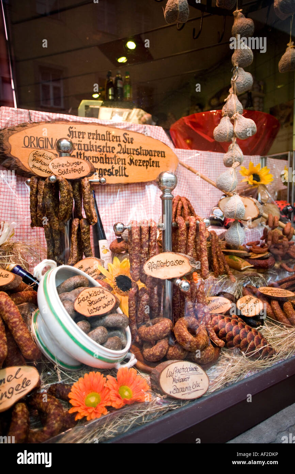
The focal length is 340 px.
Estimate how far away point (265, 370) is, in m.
0.699
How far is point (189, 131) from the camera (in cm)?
119.9
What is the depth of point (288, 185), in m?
1.304
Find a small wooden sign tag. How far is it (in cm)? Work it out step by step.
Pixel: (179, 380)
Opposite edges: (150, 375), (208, 384)
Size in pixels = √((208 - 150)² + (384 - 375)²) = 59 px
True size ≈ 9.8 cm
Depth = focal length · true size / size in pixels = 340 · 9.8 / 59 = 56.5 cm
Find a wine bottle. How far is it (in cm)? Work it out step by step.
Pixel: (101, 239)
Opposite edges: (92, 190), (106, 268)
Size in pixels = √((106 - 92)² + (268 - 190)²) = 79 px
True size ≈ 20.3 cm
Depth = focal length · true size / size in pixels = 340 · 20.3 / 79 = 87.4 cm
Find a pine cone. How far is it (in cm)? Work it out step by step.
Pixel: (241, 336)
Opposite edges: (211, 318), (273, 355)
Size in pixels = √((273 - 211)² + (355 - 318)²) = 72 px
True size ≈ 14.8 cm
Depth = focal length · true size / size in pixels = 340 · 14.8 / 72 = 69.9 cm
